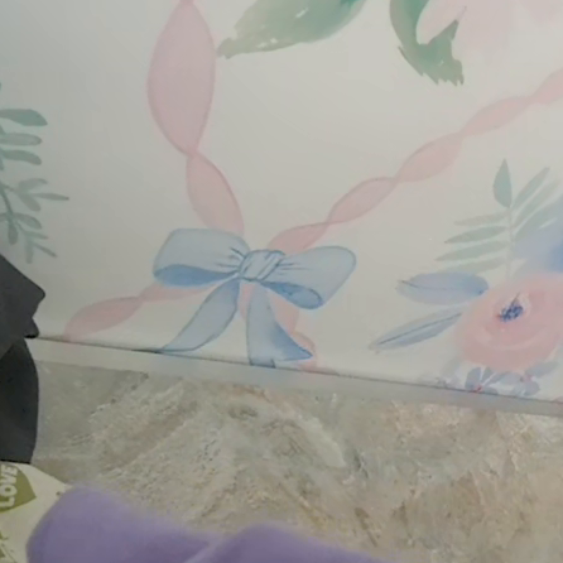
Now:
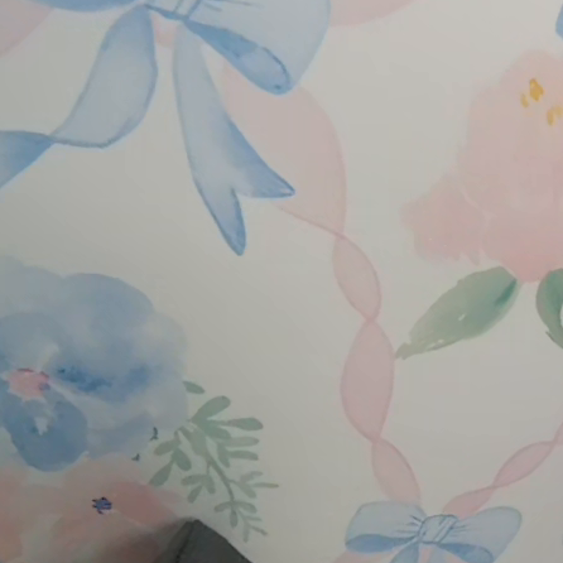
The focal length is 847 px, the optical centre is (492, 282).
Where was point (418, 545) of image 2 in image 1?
[239, 282]
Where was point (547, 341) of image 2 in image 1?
[398, 58]
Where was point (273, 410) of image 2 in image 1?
[59, 103]
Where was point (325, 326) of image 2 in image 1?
[127, 0]
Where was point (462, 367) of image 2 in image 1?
[298, 77]
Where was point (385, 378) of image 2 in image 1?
[204, 78]
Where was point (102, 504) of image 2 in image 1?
out of view
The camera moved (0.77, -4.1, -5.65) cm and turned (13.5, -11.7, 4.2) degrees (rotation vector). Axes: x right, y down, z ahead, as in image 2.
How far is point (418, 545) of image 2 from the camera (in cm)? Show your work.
Match in image 1: (239, 282)
Lens distortion: small, but non-square pixels can throw off triangulation
Estimated depth: about 65.6 cm
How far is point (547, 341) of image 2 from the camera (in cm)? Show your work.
Match in image 1: (398, 58)
Lens distortion: small, but non-square pixels can throw off triangulation
Estimated depth: about 59.0 cm
